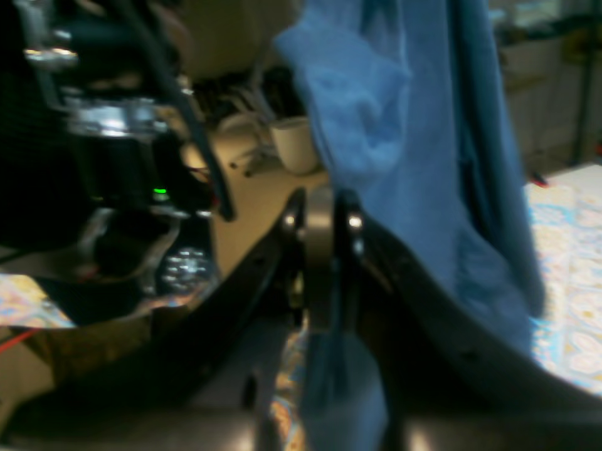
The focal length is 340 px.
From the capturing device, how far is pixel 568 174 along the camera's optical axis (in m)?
0.728

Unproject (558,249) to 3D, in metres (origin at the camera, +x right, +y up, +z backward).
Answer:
(0.442, -0.042, -0.554)

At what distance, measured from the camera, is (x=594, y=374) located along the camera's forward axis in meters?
0.381

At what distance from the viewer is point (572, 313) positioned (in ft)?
1.483

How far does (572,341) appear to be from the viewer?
0.419 m

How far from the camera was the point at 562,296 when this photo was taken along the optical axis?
479 millimetres

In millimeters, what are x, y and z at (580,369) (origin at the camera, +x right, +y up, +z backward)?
(341, -176, -389)

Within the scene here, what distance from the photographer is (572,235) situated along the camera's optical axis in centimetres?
57.3

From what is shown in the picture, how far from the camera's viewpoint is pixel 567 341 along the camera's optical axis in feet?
1.384

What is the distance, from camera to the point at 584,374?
15.06 inches

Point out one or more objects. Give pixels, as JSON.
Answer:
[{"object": "t-shirt", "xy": [378, 125]}]
